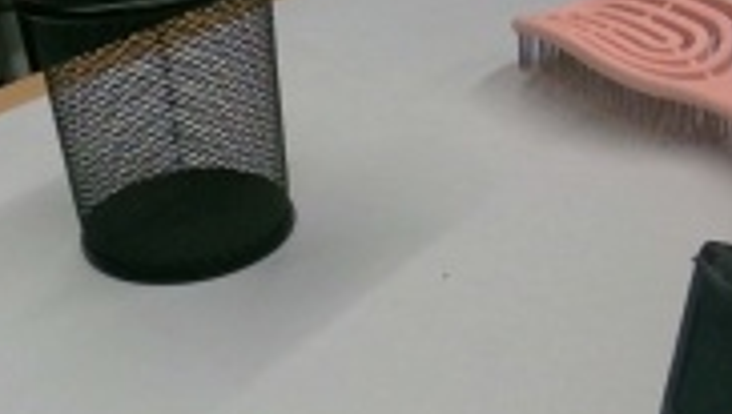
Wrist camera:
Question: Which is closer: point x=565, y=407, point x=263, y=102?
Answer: point x=565, y=407

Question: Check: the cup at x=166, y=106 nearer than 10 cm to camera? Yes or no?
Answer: No

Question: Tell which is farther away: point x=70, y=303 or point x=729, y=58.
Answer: point x=729, y=58

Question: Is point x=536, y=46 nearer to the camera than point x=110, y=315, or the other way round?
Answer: point x=110, y=315

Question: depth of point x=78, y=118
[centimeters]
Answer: 28.2

